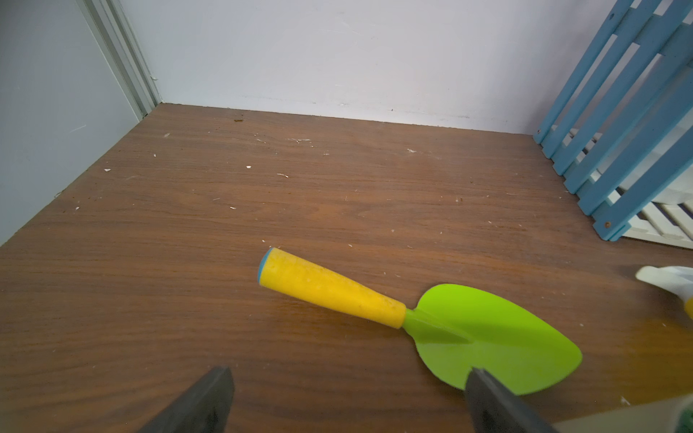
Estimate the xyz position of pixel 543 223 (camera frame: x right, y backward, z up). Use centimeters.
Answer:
(23.7, -29.1, 1.3)

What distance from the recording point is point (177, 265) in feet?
0.686

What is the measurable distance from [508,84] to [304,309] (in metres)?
0.444

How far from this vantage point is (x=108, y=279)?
19.5 cm

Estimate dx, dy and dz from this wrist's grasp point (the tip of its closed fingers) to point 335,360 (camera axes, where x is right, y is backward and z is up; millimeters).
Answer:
(-8, -71, -30)

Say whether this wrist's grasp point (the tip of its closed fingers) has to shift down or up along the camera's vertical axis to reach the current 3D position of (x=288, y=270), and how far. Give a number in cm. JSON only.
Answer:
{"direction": "up", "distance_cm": 2.8}

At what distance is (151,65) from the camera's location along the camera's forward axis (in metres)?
0.362

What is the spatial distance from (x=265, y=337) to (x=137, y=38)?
0.435 m

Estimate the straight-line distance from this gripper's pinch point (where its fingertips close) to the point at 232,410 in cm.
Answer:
9.4

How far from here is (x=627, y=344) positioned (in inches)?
7.70

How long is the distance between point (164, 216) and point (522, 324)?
337mm

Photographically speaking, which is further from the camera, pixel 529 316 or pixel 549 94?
pixel 549 94

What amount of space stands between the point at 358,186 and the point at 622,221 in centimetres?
28.2

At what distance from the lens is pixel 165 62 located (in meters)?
0.359

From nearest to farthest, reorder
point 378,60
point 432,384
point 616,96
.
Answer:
1. point 432,384
2. point 616,96
3. point 378,60

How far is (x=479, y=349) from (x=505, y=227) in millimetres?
165

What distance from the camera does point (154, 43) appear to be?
13.53 inches

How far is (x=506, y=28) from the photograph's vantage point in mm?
339

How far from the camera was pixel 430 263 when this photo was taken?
0.235 meters

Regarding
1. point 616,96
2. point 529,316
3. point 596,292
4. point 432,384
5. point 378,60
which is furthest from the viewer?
point 378,60

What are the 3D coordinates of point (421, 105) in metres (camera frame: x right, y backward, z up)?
(0.125, -0.401, 0.199)

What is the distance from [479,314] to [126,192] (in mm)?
371

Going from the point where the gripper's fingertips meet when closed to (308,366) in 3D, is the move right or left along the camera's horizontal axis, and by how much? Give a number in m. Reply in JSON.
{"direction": "left", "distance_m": 0.026}

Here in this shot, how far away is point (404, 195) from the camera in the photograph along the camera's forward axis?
30.6 centimetres

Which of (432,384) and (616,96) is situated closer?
(432,384)

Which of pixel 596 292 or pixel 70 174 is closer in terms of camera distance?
pixel 596 292

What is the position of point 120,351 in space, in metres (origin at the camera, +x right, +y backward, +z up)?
(-0.148, -0.159, -0.071)
